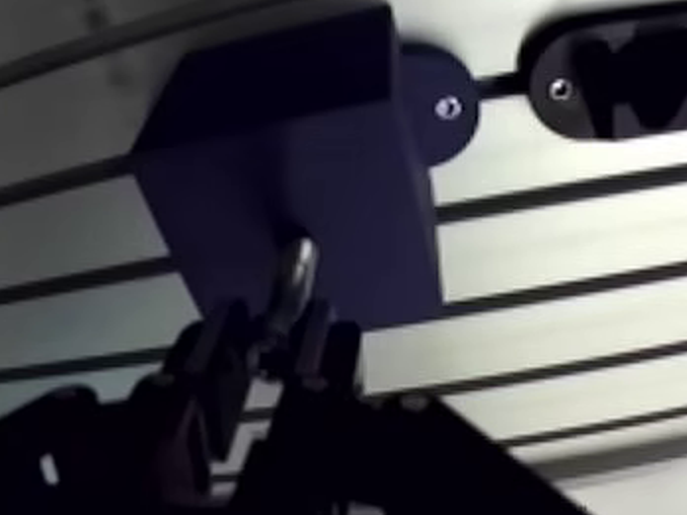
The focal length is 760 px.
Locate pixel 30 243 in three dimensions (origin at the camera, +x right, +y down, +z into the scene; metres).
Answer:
(-0.137, -0.006, 0.312)

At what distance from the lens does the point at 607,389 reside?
35.1 cm

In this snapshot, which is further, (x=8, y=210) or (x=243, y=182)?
(x=8, y=210)

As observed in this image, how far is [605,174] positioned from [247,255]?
0.469 ft

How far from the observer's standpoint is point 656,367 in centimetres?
34.0

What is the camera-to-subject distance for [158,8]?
0.243 meters

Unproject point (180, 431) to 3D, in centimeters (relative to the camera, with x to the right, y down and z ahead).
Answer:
(-2.8, 3.0, 12.6)

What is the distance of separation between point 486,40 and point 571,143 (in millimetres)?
52

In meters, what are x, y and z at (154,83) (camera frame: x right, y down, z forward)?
(-0.068, -0.062, 0.262)

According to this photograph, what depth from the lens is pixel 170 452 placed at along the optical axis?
12.2 cm

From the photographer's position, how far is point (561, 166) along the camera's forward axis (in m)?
0.275

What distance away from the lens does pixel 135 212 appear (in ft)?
0.978

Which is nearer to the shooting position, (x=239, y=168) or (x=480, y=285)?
(x=239, y=168)

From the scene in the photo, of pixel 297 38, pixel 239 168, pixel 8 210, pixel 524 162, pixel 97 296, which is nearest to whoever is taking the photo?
pixel 239 168

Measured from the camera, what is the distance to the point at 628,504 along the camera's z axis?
1.305 feet

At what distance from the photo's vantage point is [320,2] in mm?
241

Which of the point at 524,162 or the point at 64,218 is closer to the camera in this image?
the point at 524,162

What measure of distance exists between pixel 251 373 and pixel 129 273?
16.6 cm

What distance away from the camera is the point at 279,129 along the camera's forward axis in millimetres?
193

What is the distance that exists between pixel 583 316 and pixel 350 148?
17.2 centimetres

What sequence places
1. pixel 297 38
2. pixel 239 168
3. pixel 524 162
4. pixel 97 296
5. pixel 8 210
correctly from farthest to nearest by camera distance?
pixel 97 296 > pixel 8 210 > pixel 524 162 > pixel 297 38 > pixel 239 168

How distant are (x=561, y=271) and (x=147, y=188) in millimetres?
178
